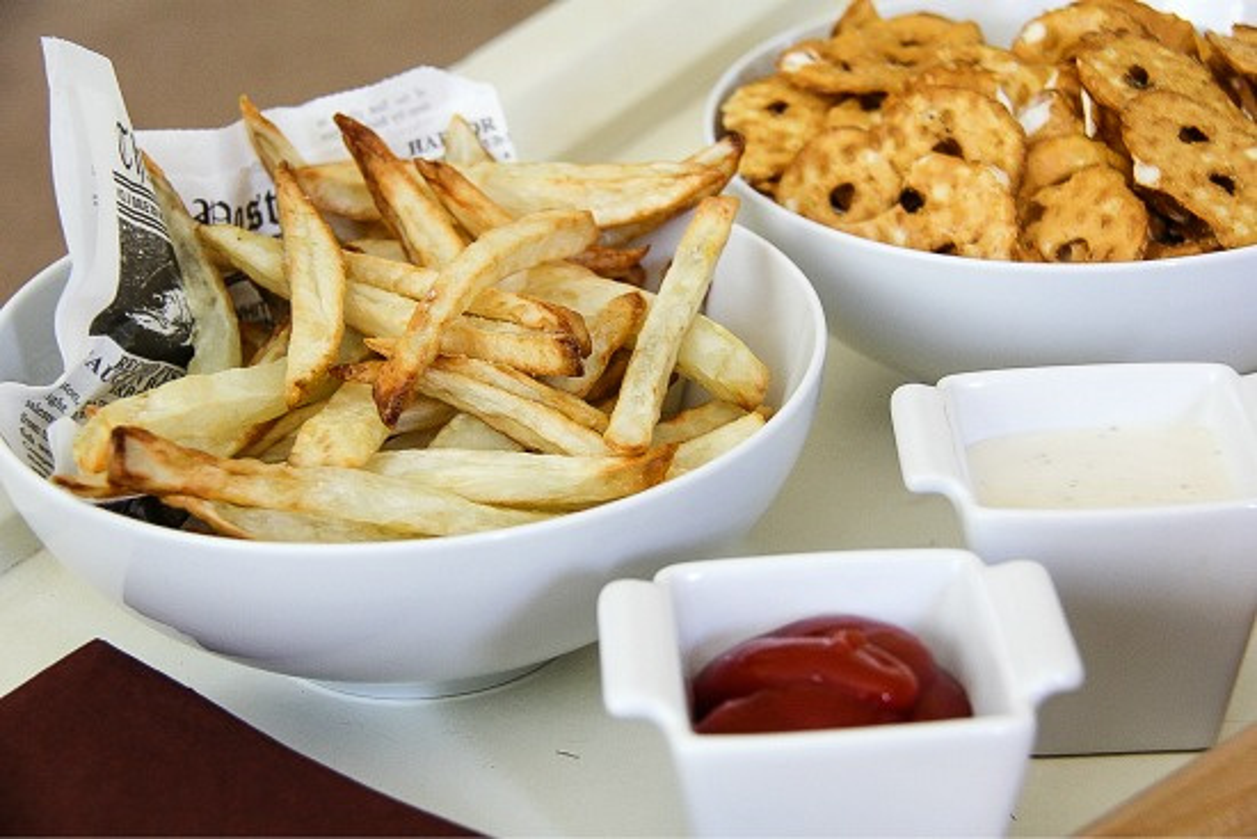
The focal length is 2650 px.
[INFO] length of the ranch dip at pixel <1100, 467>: 4.7 centimeters
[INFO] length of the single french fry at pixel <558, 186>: 8.8 centimeters
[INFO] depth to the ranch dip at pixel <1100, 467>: 49.1 centimeters
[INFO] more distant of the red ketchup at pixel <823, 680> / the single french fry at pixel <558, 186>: the single french fry
